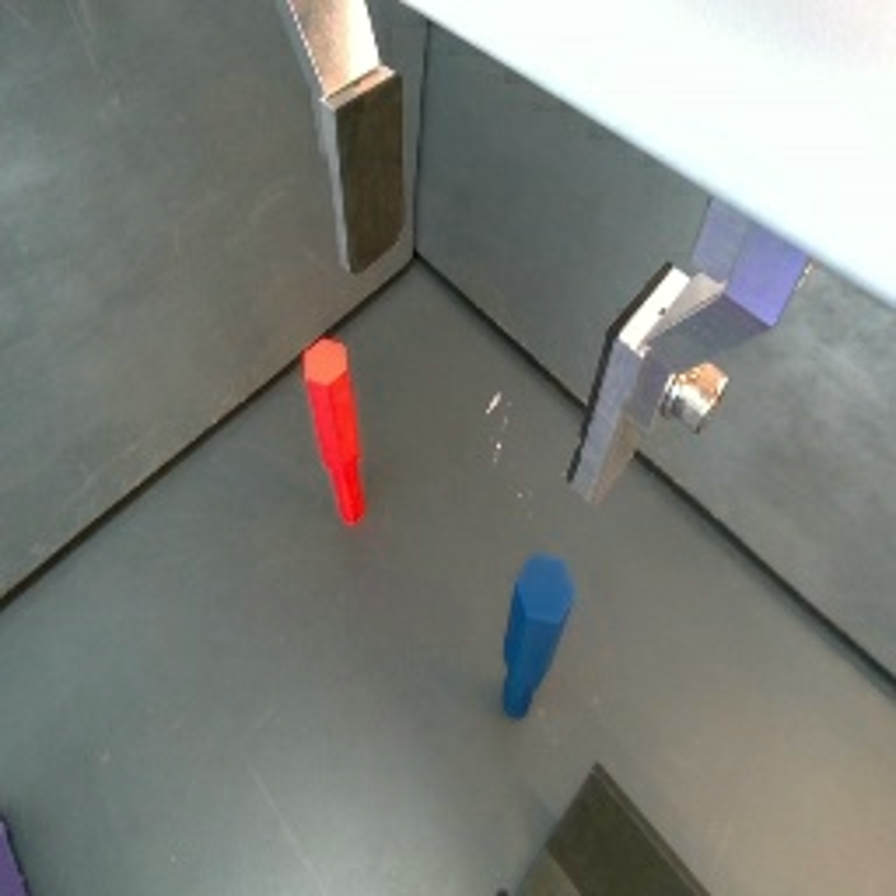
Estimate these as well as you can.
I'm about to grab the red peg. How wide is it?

2.3 cm

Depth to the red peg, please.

27.4 cm

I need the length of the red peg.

10.0 cm

